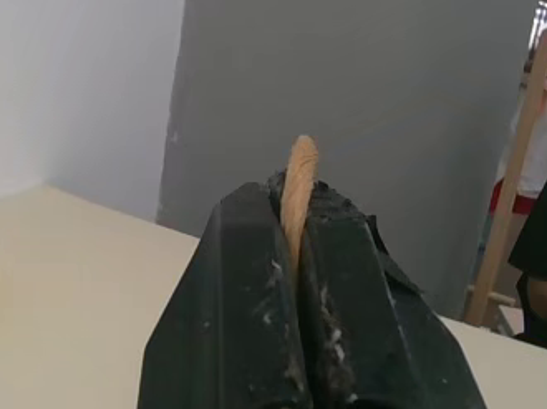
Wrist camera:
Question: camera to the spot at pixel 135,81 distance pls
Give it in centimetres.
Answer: 91.3 cm.

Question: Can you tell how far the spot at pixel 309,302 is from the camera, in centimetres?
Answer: 6.8 cm.

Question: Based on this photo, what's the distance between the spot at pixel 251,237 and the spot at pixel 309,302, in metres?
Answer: 0.010 m.

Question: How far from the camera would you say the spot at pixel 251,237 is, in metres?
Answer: 0.073 m.

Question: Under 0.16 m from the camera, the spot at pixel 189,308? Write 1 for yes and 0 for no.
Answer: 1

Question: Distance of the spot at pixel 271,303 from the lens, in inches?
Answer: 2.6 in.

